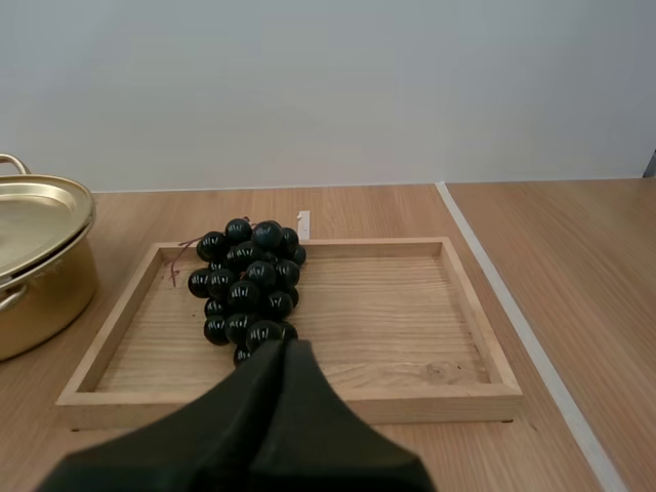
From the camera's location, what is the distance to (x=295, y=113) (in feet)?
1.43

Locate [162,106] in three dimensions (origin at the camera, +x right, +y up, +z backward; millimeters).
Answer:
(-184, 155, -426)

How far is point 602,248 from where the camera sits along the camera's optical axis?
0.37 meters

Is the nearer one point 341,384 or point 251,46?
point 341,384

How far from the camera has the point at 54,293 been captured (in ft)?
0.91

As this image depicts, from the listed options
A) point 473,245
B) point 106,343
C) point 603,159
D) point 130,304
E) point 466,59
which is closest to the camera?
point 106,343

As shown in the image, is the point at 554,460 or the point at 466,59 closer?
the point at 554,460

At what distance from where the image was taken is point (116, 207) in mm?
453

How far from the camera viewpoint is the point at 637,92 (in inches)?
17.09

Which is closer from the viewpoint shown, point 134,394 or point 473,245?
point 134,394

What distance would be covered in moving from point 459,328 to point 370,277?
8.4 centimetres

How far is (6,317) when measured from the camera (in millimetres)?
251

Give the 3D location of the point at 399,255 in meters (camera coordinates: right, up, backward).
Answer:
(0.059, -0.005, -0.352)

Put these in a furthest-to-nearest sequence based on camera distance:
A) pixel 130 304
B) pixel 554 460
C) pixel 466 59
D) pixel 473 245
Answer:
pixel 466 59 → pixel 473 245 → pixel 130 304 → pixel 554 460

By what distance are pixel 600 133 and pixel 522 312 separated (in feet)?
0.96

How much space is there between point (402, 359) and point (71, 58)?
0.43m

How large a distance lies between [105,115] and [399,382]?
16.22 inches

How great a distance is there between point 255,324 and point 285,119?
28.5 centimetres

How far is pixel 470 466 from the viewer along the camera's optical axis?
0.21 m

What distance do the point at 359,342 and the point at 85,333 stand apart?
0.674 ft

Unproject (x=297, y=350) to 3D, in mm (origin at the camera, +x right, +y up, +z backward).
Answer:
(-10, -28, -111)

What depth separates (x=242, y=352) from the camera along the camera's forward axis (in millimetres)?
243

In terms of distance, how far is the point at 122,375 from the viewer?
0.835 feet
